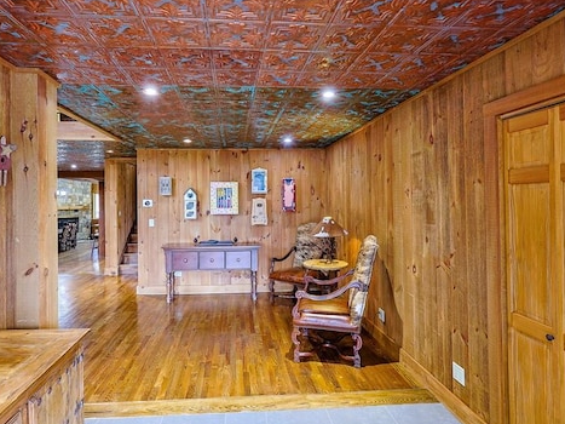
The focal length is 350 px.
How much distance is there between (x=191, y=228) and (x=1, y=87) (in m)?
4.04

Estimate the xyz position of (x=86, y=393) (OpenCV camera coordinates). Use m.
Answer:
(-1.55, 1.42, 2.73)

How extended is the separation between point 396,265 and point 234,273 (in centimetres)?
318

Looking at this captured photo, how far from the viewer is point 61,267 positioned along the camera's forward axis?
26.9 feet

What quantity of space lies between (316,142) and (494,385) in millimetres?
3914

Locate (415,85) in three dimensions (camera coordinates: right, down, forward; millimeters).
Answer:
(995, -958, 2681)

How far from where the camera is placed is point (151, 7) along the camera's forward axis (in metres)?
1.45

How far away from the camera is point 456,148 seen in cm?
251

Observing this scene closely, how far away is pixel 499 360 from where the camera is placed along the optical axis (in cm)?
216

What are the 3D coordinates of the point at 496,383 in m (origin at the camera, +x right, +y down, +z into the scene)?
(1.23, 0.99, 2.17)

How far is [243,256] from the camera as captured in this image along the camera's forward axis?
5506mm

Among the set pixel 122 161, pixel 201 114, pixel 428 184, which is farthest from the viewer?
pixel 122 161

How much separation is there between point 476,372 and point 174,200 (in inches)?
187

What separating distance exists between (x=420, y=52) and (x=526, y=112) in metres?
0.65

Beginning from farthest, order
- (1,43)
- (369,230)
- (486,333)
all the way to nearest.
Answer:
1. (369,230)
2. (486,333)
3. (1,43)

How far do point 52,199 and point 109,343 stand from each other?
83.4 inches

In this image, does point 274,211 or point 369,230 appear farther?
point 274,211

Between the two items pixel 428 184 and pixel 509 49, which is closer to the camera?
pixel 509 49

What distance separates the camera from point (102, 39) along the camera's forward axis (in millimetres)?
1717

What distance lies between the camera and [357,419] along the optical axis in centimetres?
251

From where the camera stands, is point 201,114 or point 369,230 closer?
point 201,114

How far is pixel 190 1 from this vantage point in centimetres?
142

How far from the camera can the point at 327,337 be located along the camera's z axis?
13.3 feet
